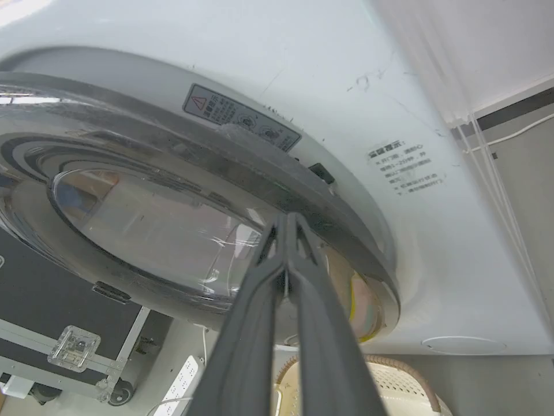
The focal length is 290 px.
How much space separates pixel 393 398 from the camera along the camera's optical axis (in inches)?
19.75

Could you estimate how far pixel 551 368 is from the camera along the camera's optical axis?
1.294 feet

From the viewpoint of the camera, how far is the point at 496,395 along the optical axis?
0.421m

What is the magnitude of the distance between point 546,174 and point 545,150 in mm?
63

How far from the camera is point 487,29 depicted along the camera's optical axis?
0.533 metres

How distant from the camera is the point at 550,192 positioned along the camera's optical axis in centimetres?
52.4

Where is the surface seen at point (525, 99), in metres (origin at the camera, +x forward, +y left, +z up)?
(0.613, -0.561, 0.245)

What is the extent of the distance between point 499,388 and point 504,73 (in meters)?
0.611

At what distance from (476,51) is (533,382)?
0.609 m

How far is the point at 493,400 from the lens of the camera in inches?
16.56

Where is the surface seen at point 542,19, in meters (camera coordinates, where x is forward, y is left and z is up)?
(0.493, -0.496, 0.352)

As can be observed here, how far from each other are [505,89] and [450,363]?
1.936ft

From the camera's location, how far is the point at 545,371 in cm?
39.8

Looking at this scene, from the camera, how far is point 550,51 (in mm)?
530
